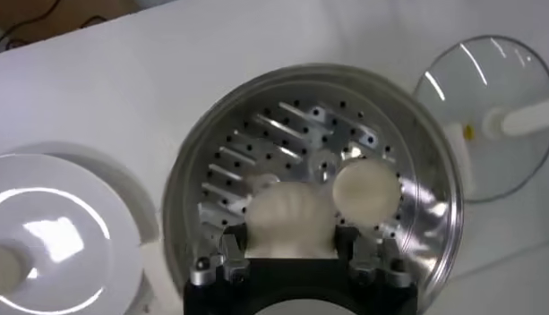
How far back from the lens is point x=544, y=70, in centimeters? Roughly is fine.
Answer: 51 centimeters
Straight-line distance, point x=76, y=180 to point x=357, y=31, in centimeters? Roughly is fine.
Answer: 50 centimeters
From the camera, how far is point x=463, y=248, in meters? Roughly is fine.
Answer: 0.54 meters
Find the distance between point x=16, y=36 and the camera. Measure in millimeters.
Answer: 942 millimeters
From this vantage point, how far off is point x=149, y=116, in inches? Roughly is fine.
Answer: 18 inches
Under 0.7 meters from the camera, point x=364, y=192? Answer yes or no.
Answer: yes
